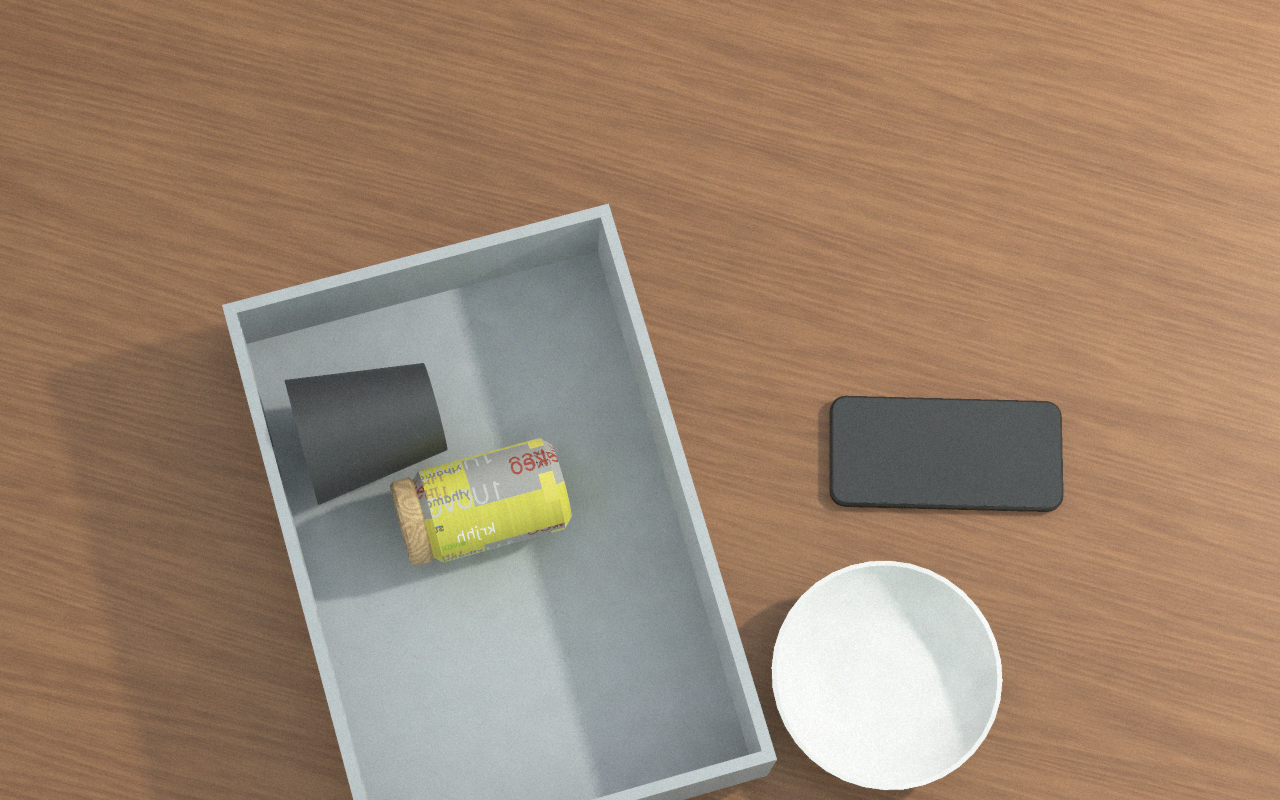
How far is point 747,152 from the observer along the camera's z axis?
1.994 metres

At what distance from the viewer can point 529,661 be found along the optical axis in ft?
6.210

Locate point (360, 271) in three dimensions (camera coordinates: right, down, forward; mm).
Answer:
(-181, -83, 1882)

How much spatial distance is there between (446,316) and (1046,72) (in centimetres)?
45.3

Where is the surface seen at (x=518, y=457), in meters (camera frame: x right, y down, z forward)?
(-0.078, 0.037, 1.870)

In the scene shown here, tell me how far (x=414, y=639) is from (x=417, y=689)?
0.033m

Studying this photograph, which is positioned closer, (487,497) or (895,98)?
(487,497)

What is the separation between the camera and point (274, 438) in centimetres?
192.5

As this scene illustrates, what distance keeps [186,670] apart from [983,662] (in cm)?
51.8

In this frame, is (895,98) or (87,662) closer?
(87,662)

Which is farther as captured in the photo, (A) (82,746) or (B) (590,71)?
(B) (590,71)

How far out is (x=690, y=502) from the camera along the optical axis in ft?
6.073

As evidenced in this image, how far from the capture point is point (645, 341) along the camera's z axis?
1.878m

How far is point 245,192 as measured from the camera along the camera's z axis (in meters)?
1.972

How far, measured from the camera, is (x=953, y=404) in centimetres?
194.5

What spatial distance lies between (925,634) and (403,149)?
48.4 cm

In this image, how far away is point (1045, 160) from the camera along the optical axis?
2.002m
